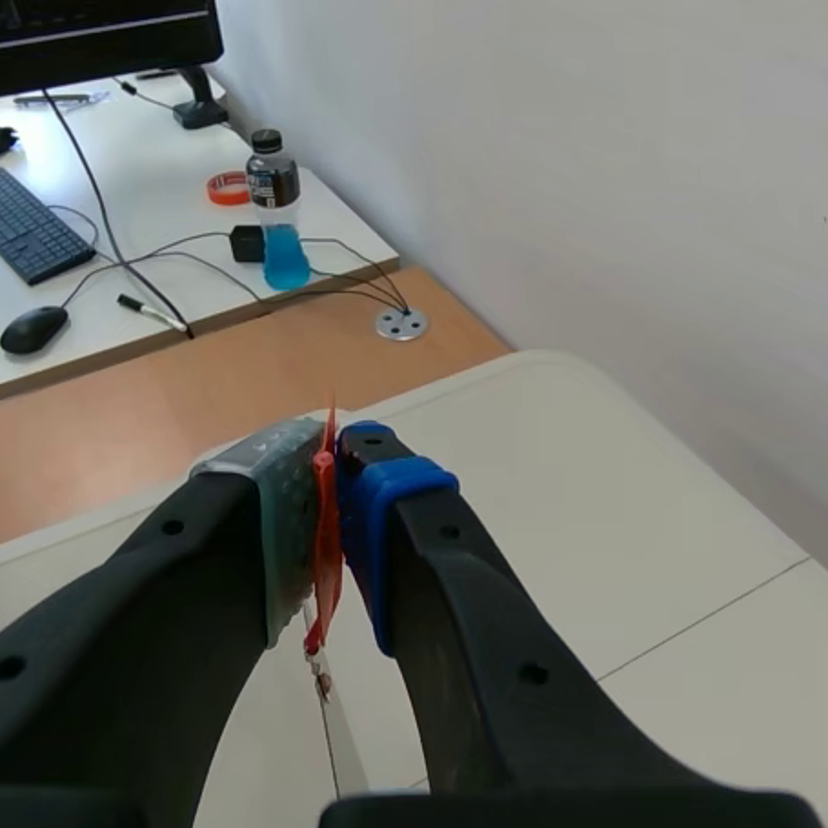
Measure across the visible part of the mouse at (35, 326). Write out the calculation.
Actual span: about 8.8 cm
Edges: (11, 351), (56, 306)
Span in pixels = sqrt((56 - 11)^2 + (351 - 306)^2) = 64 px
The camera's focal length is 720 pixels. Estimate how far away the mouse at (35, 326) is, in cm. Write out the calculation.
Depth = focal length * actual span / span in pixels = 720 * 8.8 / 64 = 99.0 cm
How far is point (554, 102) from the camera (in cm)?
71.8
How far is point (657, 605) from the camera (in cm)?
44.6
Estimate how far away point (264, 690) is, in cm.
41.4
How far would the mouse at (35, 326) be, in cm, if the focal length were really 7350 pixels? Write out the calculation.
Depth = focal length * actual span / span in pixels = 7350 * 8.8 / 64 = 1010.6 cm
